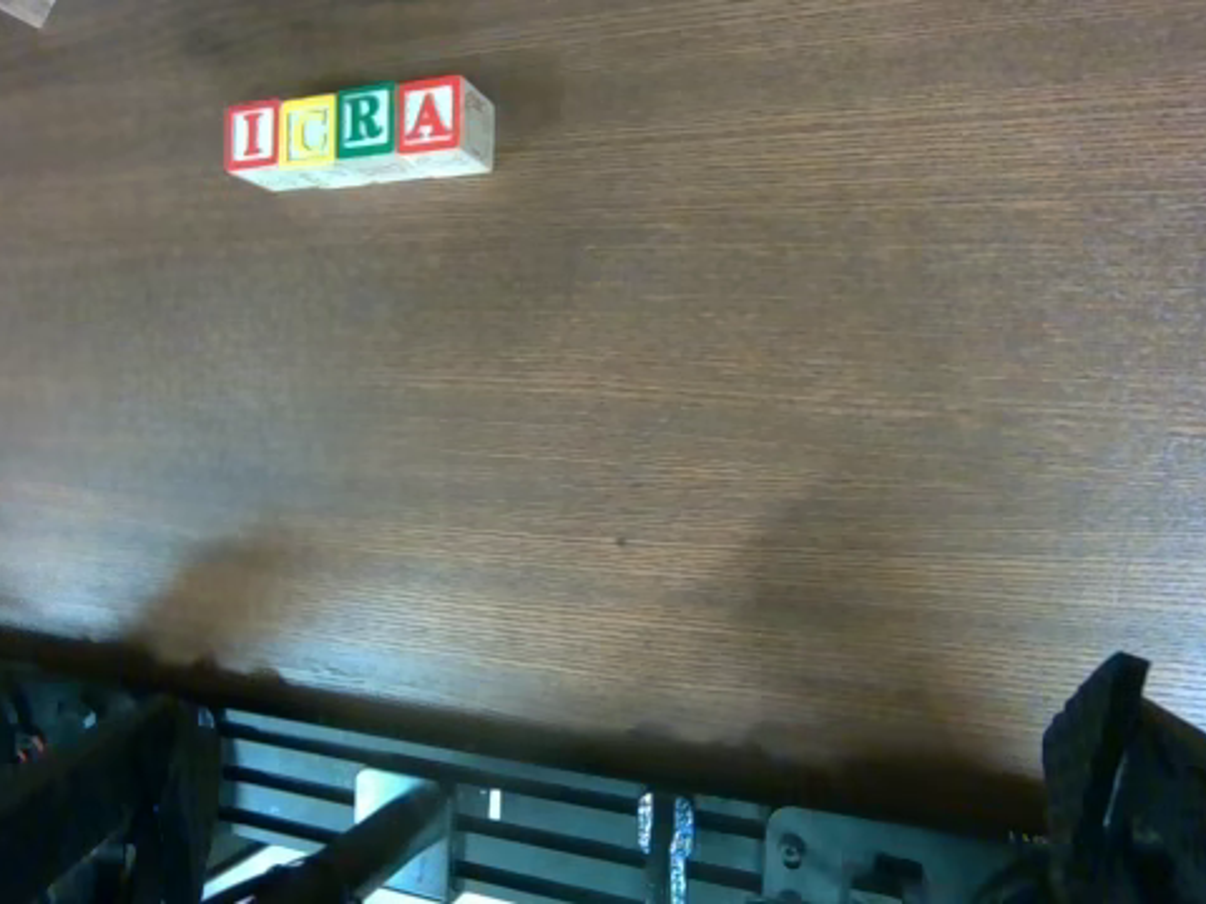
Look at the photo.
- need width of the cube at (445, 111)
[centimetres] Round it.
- 4 centimetres.
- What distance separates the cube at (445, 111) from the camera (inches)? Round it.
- 13 inches.
